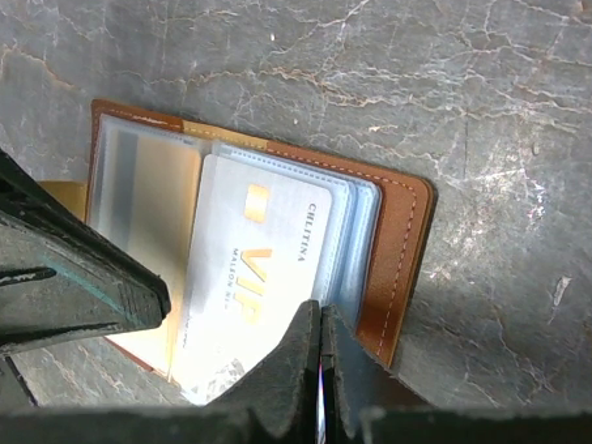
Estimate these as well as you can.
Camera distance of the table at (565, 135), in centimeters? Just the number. 11.3
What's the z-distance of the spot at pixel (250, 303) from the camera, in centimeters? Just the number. 16.6
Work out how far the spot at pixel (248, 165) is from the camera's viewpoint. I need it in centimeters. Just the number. 16.5
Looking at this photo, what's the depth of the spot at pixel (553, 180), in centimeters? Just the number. 11.5
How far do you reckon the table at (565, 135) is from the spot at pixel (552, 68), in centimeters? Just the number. 1.6
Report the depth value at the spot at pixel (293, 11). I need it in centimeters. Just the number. 16.4
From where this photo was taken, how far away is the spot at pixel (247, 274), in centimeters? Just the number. 16.6
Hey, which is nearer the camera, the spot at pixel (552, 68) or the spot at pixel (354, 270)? spot at pixel (552, 68)
